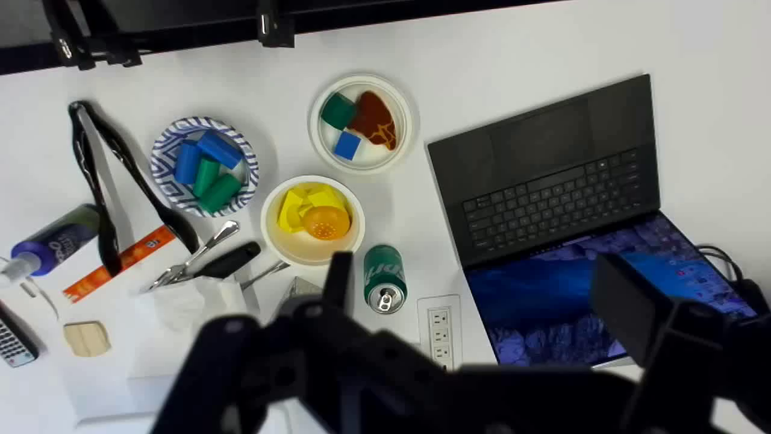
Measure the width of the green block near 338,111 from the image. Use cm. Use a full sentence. A gripper closing on the green block near 338,111 needs an opening of about 4.5 centimetres.
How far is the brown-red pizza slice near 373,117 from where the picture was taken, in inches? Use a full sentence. The range from the camera to the brown-red pizza slice near 373,117 is 26.2 inches.
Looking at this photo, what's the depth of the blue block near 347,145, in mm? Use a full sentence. The camera sees the blue block near 347,145 at a depth of 669 millimetres.
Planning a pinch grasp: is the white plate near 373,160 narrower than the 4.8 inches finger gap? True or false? False
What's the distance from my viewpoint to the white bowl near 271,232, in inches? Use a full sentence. The range from the camera to the white bowl near 271,232 is 26.1 inches.
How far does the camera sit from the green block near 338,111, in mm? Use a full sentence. The green block near 338,111 sits 642 millimetres from the camera.
